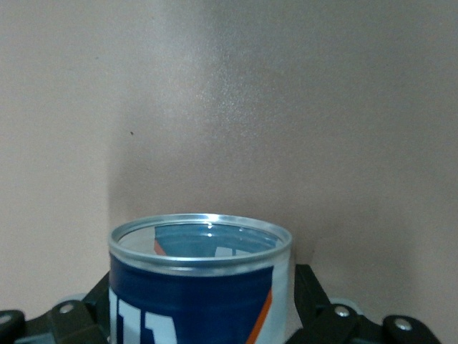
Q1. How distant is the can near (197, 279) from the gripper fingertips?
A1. 8.3 centimeters, roughly.

